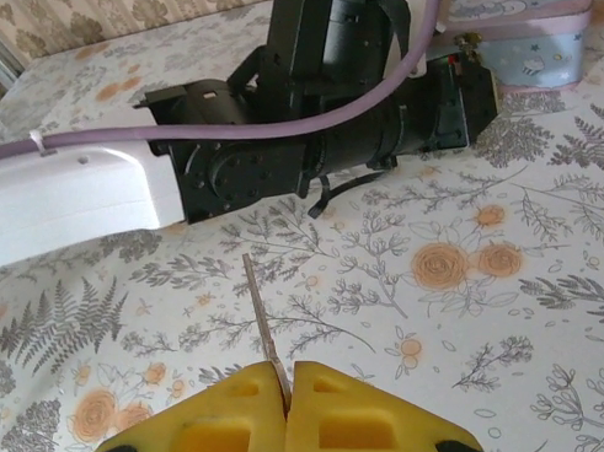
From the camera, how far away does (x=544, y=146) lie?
38.7 centimetres

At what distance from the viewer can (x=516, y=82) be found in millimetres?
418

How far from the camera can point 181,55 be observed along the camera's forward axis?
2.234 feet

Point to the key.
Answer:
(260, 312)

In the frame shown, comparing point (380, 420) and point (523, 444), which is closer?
point (380, 420)

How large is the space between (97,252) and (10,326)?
11.1cm

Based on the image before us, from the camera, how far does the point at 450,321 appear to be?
0.331m

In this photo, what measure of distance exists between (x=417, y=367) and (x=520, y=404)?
2.45 inches

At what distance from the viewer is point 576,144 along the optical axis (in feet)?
1.242

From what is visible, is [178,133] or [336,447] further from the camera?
[178,133]

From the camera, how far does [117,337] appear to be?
16.38 inches

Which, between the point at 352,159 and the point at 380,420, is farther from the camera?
the point at 352,159

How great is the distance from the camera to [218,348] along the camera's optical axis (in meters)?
0.377

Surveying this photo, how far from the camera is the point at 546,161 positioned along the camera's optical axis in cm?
37.9

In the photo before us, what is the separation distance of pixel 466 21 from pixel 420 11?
0.111m

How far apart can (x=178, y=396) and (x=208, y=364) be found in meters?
0.032

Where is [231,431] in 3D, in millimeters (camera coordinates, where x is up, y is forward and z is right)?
(-31, 73, -11)

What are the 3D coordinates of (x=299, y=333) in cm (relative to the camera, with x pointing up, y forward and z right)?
(-8.0, 36.2, -0.2)
